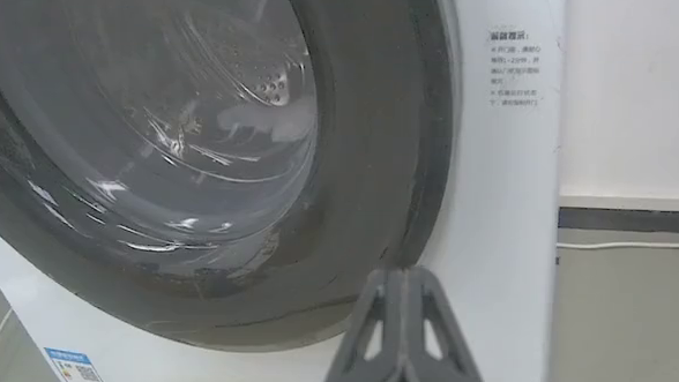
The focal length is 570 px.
**Does the spot at pixel (420, 77) fall at a range of less than 200 mm from the camera? (Y/N)**
N

**Quick one: the spot at pixel (76, 19) nearer the lens than the spot at pixel (373, 194)? (Y/N)**
N

**Find how much deeper the spot at pixel (616, 229) is than the spot at pixel (150, 248) in this image.**
approx. 426 mm

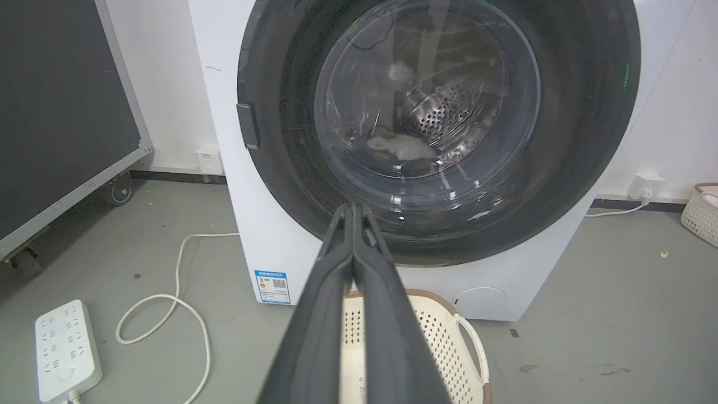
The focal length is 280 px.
**Does the spot at pixel (307, 55) fall at a range of less than 550 mm from the camera? (Y/N)**
Y

**Quick one: the spot at pixel (634, 297) nearer the lens than the spot at pixel (659, 226)? (Y/N)**
Y

**Find how much deeper the spot at pixel (253, 192) is than the spot at pixel (468, 35) in this image.**
approx. 132 mm

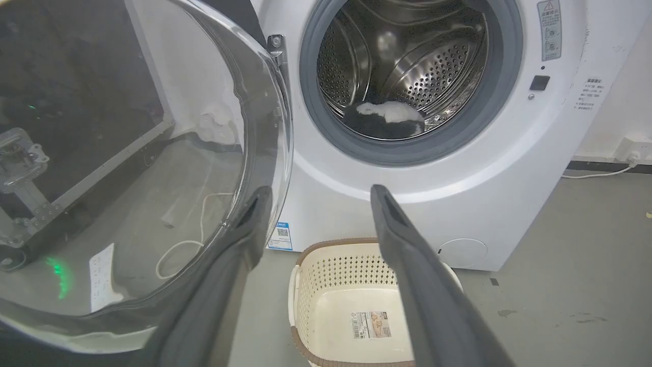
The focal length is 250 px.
**Does the spot at pixel (505, 35) fall at a range of less than 790 mm from the camera? (Y/N)**
Y

**Find how much deeper the spot at pixel (536, 333) is than the spot at pixel (496, 158) in this image.**
approx. 68 mm

